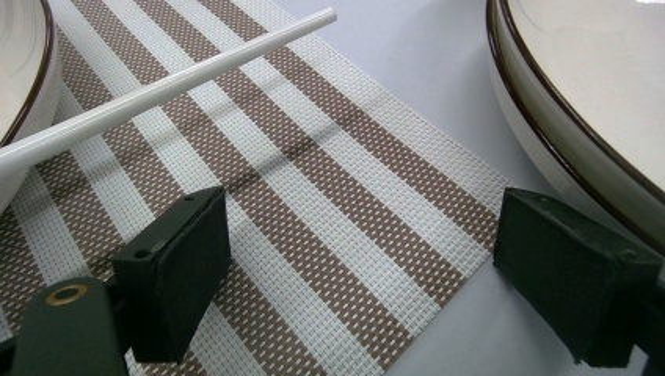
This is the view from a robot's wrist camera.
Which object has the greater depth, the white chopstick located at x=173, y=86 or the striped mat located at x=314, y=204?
The striped mat is the more distant one.
